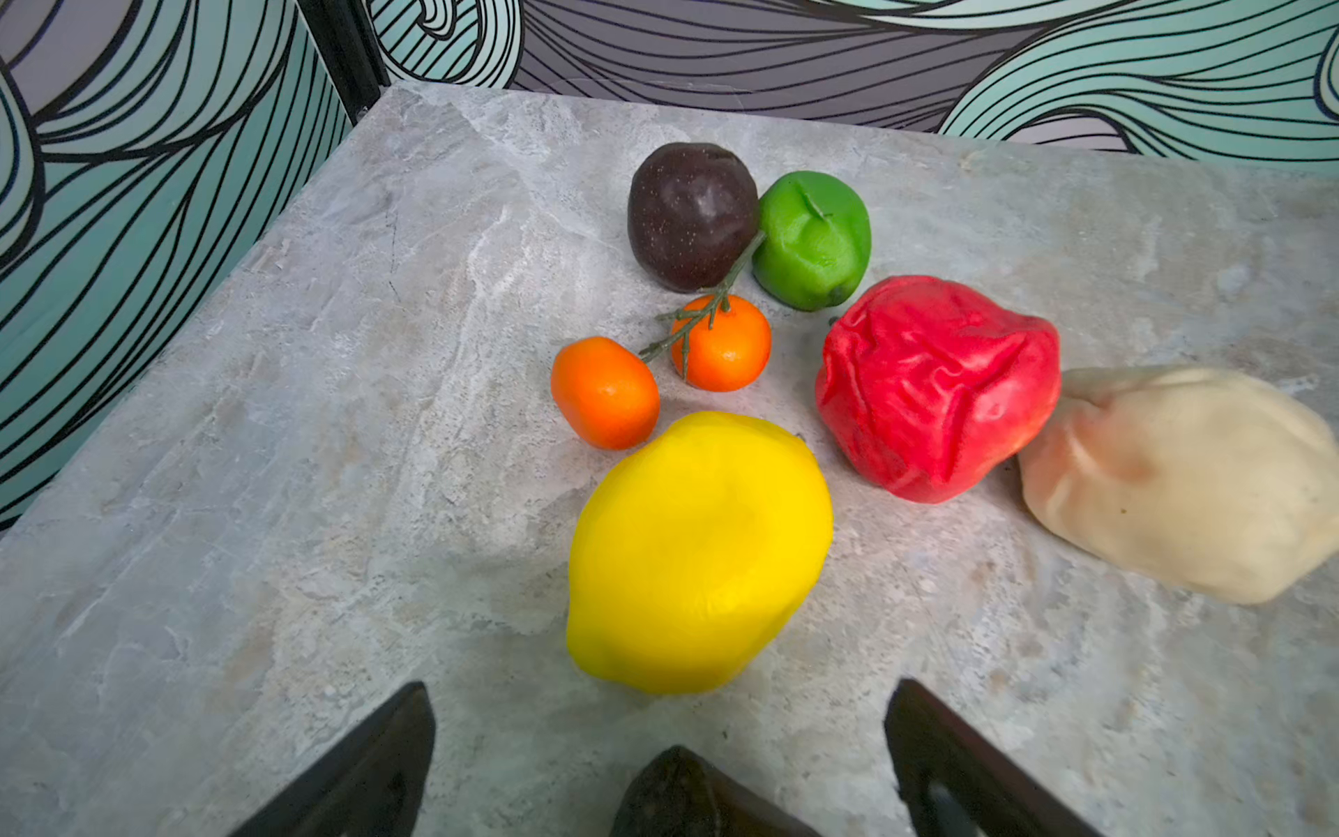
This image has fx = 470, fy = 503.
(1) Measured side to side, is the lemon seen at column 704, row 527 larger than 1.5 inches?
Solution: Yes.
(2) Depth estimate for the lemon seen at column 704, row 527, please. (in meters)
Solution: 0.114
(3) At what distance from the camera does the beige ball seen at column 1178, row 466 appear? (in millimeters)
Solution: 134
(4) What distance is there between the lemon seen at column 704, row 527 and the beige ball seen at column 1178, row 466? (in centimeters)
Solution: 14.0
